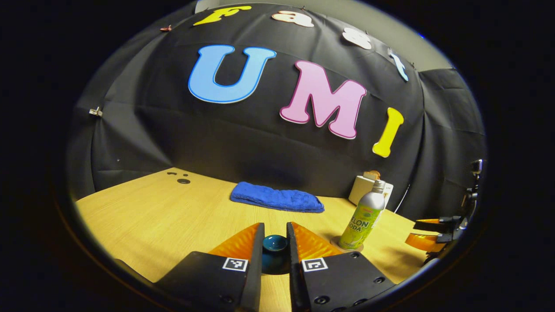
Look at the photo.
Comparing point (369, 180) with the dark teal lid at (275, 243), the nearer to the camera is the dark teal lid at (275, 243).
From the viewpoint of this photo, point (241, 186) is 52.7 cm away.
As far as I can tell, point (244, 60) is 45.5 cm from the camera.
The distance from the camera to point (172, 107) comes out to 45.0 cm.
